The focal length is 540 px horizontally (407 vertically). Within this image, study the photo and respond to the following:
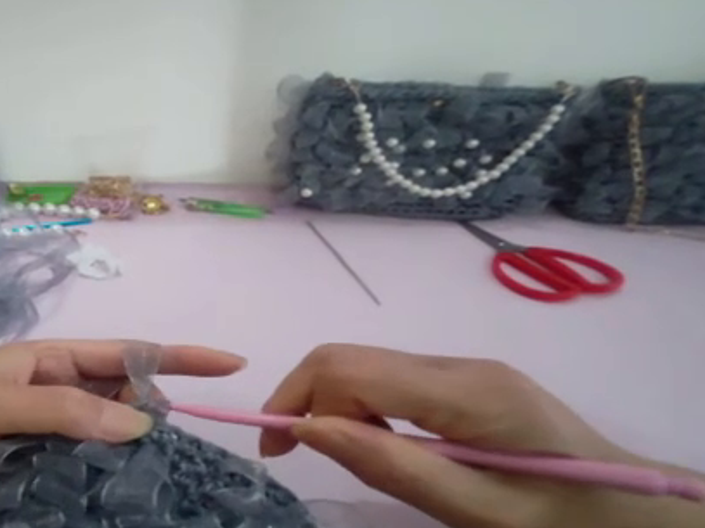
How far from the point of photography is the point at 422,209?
22.08 inches

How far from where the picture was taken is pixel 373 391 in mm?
163

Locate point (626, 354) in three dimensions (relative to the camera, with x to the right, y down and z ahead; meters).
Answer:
(0.155, 0.077, 0.416)

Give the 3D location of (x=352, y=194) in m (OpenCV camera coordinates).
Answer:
(-0.005, -0.083, 0.536)

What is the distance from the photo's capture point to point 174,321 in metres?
0.37

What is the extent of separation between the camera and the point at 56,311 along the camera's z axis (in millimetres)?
354

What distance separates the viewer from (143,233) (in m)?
0.47

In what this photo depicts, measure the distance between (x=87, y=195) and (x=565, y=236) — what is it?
0.42 m

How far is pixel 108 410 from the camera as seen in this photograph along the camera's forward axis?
160mm

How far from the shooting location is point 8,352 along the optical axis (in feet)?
0.57

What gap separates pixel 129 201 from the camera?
1.602ft

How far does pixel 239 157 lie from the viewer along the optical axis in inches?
20.64

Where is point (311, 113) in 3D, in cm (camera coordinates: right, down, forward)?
(-3.8, -16.3, 48.4)
